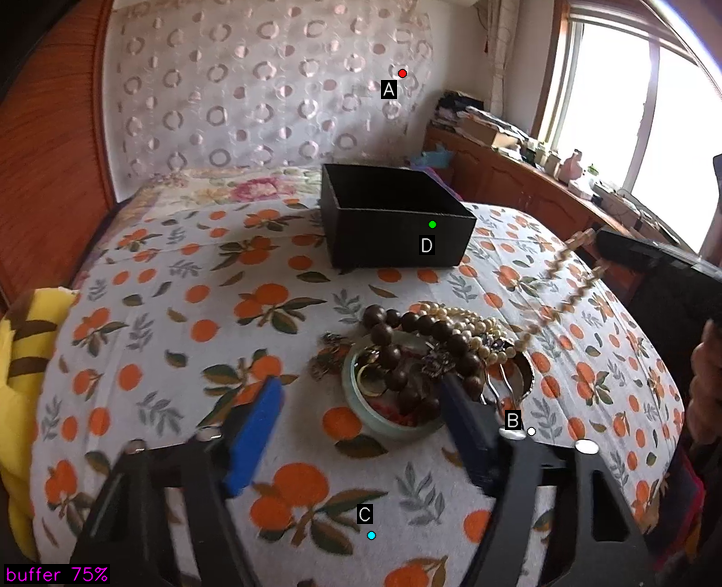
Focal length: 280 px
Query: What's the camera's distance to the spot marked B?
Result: About 146 millimeters.
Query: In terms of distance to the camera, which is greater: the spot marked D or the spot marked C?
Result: The spot marked D.
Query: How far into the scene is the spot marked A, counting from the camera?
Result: About 1480 millimeters.
